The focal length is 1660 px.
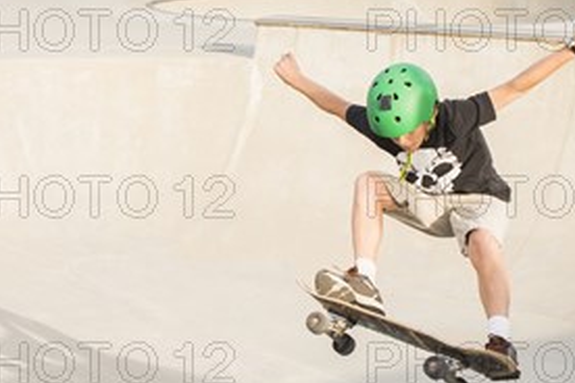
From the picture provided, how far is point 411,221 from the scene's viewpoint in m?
7.93

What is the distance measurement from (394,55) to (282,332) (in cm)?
410

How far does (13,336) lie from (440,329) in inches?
183

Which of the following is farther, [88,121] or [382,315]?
[88,121]

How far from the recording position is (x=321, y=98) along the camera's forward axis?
7.88 m

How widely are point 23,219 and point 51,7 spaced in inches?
324

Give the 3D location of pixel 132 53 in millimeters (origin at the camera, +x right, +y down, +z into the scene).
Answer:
(-1911, -1709, 20413)

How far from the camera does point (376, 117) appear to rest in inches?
280

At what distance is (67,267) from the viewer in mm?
16934

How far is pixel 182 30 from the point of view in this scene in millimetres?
22807

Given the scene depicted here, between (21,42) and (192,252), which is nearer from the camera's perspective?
(192,252)

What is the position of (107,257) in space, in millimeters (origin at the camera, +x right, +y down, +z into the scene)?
(-1900, 691, 17406)

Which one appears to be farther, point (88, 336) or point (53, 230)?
point (53, 230)

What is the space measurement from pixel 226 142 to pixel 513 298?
4567 millimetres

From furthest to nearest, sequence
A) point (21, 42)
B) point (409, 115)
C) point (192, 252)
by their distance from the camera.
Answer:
1. point (21, 42)
2. point (192, 252)
3. point (409, 115)

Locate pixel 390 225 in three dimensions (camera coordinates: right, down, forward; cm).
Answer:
(112, 38, 1821)

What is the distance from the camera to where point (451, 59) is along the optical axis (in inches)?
712

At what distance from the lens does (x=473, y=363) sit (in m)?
7.74

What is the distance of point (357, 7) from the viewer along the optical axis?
28.2m

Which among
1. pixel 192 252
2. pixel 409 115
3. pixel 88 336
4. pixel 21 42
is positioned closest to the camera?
pixel 409 115

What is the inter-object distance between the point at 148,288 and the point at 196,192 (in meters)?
2.61

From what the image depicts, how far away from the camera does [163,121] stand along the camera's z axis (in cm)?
1968

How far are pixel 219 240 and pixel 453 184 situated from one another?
34.4ft
